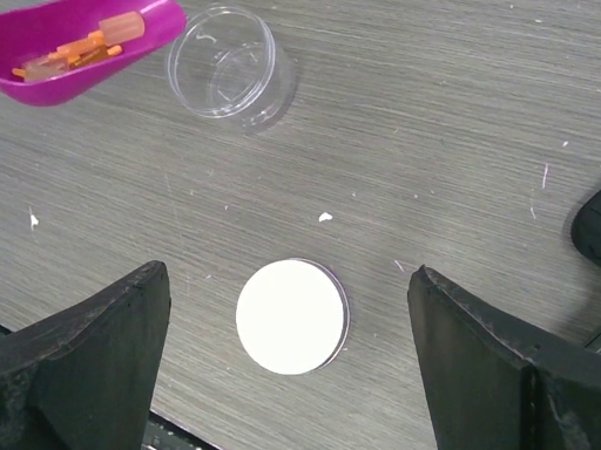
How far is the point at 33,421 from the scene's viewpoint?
0.074 meters

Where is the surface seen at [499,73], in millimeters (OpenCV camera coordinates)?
(140, -107, 356)

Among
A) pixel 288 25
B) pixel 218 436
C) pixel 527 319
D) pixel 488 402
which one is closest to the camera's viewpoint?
pixel 488 402

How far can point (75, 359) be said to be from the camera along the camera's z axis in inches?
3.43

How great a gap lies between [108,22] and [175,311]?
0.219 meters

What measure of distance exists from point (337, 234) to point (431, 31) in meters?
0.168

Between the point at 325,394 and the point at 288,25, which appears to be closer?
the point at 325,394

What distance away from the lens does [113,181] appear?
0.446 meters

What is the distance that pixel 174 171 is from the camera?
1.403ft

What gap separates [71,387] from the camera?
85 millimetres

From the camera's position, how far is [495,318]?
3.99 inches

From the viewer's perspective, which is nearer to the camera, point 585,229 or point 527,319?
point 585,229

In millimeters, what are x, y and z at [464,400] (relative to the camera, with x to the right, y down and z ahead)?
(33, 35, 102)

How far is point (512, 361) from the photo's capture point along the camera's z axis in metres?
0.080

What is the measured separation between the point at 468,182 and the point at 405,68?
0.099m

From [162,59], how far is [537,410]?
17.47 inches

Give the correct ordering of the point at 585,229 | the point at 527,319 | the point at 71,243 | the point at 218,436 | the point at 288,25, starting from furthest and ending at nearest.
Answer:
the point at 71,243 > the point at 288,25 > the point at 218,436 > the point at 527,319 > the point at 585,229

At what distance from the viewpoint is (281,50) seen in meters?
0.386

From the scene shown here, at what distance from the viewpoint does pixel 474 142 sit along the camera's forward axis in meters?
0.355

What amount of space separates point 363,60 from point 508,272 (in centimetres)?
18.9

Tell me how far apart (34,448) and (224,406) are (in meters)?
0.328

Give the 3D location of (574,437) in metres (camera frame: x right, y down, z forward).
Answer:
(0.034, 0.026, 0.062)

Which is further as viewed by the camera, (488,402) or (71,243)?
(71,243)
